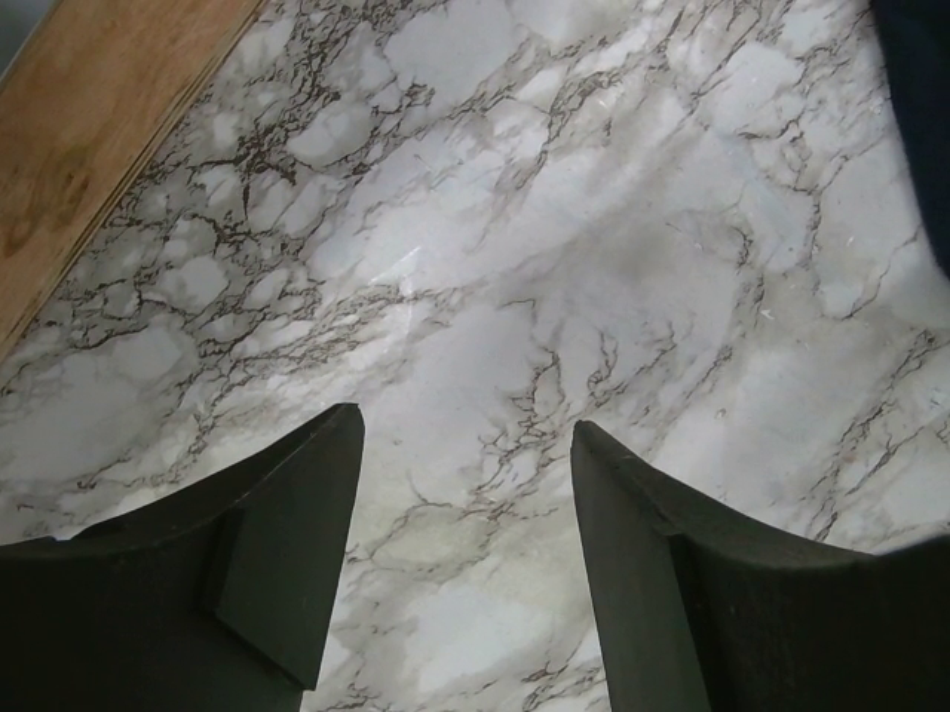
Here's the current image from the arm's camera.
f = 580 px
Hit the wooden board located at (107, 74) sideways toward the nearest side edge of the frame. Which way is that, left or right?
Left
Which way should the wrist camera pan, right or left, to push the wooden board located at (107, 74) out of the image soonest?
Right
